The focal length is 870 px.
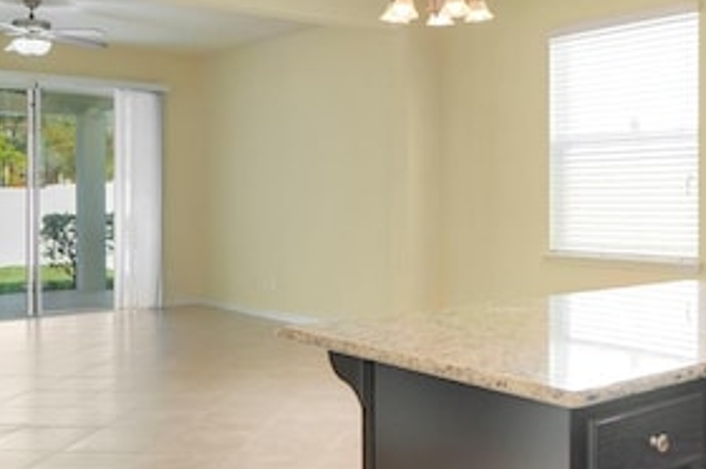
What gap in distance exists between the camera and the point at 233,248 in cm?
947

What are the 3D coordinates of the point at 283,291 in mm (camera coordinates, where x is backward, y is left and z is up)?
(-8640, 625, -539)

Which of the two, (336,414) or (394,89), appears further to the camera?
(394,89)

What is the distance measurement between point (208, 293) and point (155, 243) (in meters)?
0.81

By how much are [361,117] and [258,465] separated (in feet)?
12.3

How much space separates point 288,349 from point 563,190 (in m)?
2.56

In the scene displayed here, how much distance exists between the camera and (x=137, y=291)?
9.60 m

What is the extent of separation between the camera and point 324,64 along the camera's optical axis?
7.81 metres

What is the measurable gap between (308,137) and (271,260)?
1410mm

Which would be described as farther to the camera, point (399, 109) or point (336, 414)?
point (399, 109)

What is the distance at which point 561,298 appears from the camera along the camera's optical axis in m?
2.66

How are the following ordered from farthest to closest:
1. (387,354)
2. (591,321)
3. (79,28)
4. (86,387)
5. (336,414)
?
(79,28) > (86,387) > (336,414) > (591,321) > (387,354)

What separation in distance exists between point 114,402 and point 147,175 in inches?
177

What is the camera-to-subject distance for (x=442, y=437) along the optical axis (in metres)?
1.76

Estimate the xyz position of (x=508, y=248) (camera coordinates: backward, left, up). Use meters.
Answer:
(-6.19, -1.13, -0.10)

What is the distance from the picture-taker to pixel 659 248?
16.9 ft

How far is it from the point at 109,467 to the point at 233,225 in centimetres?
536

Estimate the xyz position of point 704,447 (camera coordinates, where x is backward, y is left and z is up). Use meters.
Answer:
(-1.69, -0.71, -0.43)

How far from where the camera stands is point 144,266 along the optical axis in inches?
378

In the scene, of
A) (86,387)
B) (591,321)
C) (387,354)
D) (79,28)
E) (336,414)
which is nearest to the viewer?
(387,354)

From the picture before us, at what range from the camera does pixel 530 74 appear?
5.93 metres

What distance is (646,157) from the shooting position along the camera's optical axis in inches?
204

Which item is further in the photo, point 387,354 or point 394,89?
point 394,89
